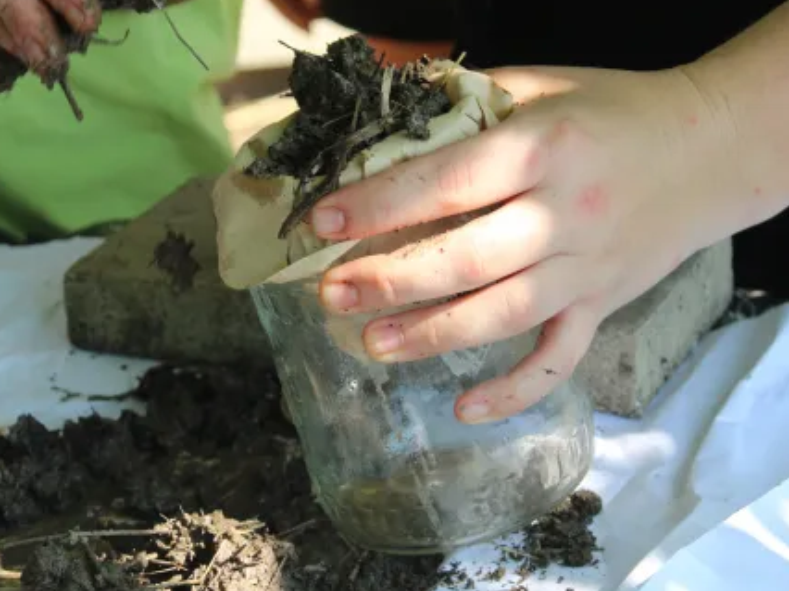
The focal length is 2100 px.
Taking depth into account, what's the distance between the clear glass jar near (415, 434) and the brick near (232, 325), in mm? No need to be exact. Number only.
Answer: 200
From the image, estimate how long the brick near (232, 325) really is. (in mm) No need to be exact. Number only.
Answer: 306
So how far away from us is the clear glass jar near (415, 434) in this picture, in mm? No need to be exact. Number only.
Answer: 816
Work out how long the clear glass jar near (415, 434) is. (in mm) No need to be exact. Number only.
Answer: 142
